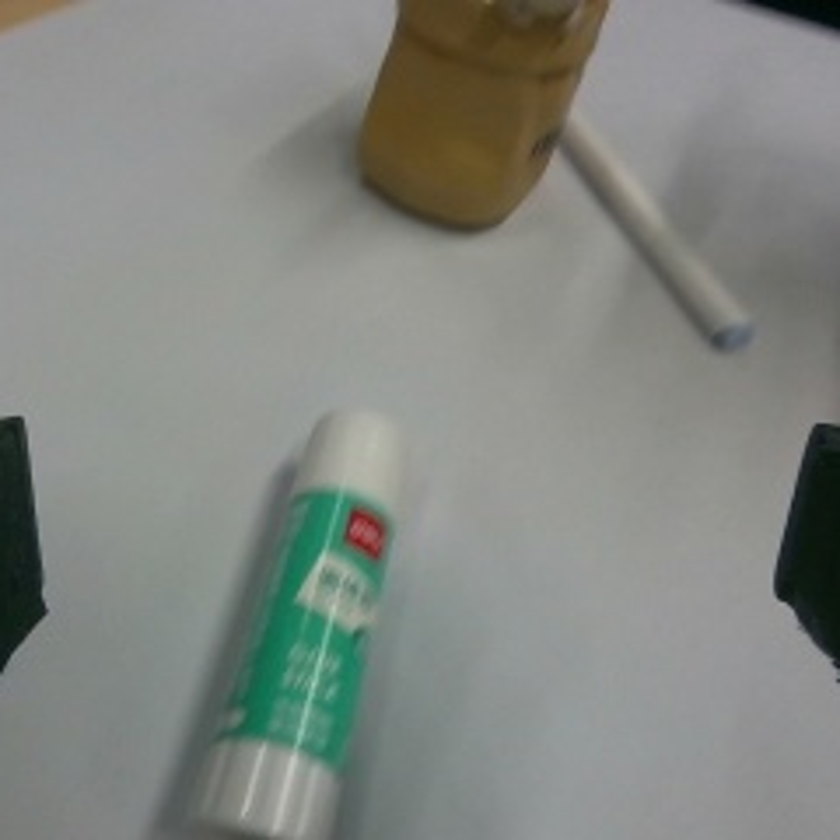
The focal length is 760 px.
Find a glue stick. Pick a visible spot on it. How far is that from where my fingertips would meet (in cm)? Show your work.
Where the fingertips would meet: pixel (404, 464), depth ≈ 11.2 cm
Glue stick: pixel (278, 757), depth ≈ 12.8 cm
Ahead = object depth - fingertip depth = 12.8 - 11.2 = 1.6 cm
Right of the fingertips ≈ -2.0 cm
Down from the fingertips ≈ 5.1 cm
Distance = √(ahead² + right² + down²) = √(1.6² + (-2.0)² + 5.1²) = 5.7 cm
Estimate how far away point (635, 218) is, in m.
0.295
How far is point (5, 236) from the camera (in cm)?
24.3
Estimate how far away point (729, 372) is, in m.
0.253
